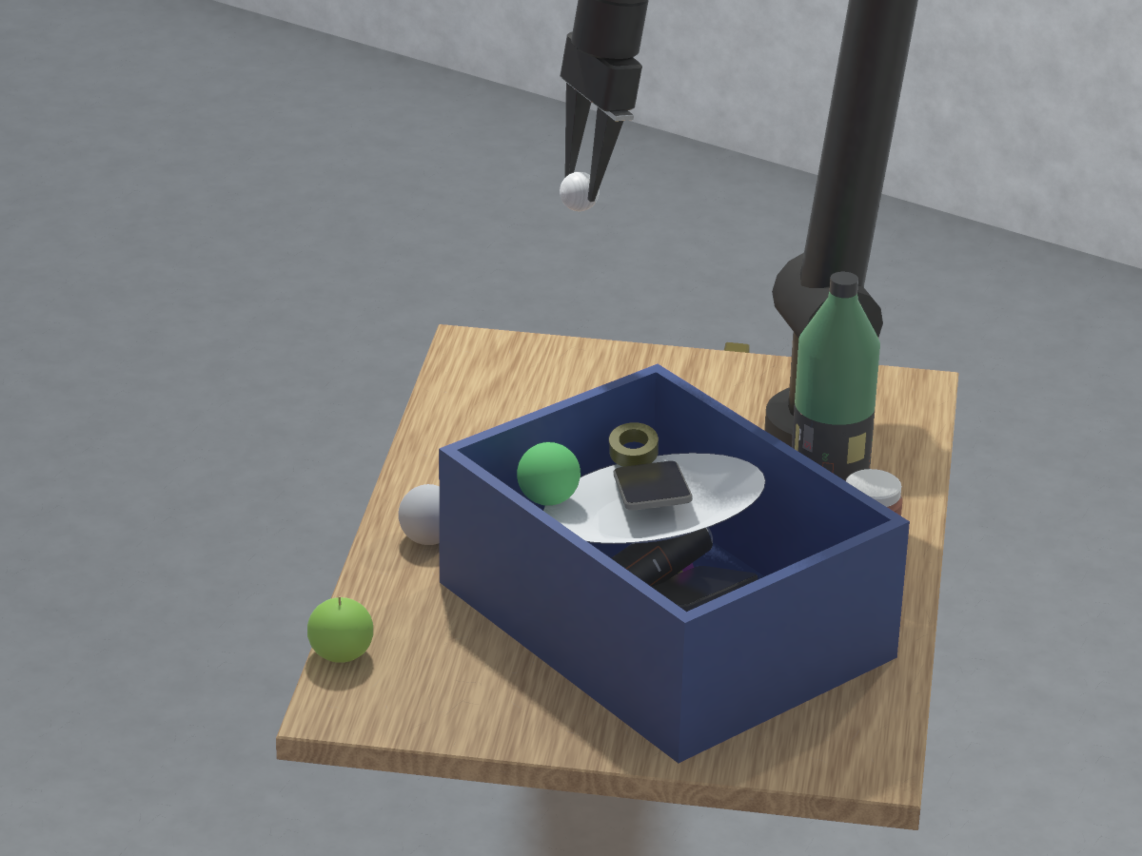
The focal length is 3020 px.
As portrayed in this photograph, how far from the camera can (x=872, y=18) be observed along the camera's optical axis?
3247 mm

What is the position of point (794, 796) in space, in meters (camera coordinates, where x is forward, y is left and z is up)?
(2.964, -0.219, -0.362)

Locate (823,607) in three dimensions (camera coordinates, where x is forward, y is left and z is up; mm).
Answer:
(3043, -254, -181)

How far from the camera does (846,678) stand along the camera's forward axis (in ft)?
10.237

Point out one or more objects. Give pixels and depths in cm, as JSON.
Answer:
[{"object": "ball", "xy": [548, 474], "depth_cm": 315.6}]

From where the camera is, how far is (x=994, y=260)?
590.1 cm

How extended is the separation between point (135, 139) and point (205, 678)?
6.320ft

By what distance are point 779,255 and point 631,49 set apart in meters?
2.748

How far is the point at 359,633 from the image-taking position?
310.3 cm

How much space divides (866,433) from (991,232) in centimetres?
279.0

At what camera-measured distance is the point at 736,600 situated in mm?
2948

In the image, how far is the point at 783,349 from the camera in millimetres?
5582

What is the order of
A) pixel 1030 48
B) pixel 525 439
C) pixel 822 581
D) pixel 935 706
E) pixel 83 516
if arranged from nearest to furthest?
pixel 822 581, pixel 525 439, pixel 935 706, pixel 83 516, pixel 1030 48

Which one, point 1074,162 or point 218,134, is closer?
point 1074,162

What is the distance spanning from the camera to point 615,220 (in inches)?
236.80

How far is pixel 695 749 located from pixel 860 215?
689 mm

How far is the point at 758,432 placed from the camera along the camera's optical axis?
3218 mm

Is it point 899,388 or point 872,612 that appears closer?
point 872,612
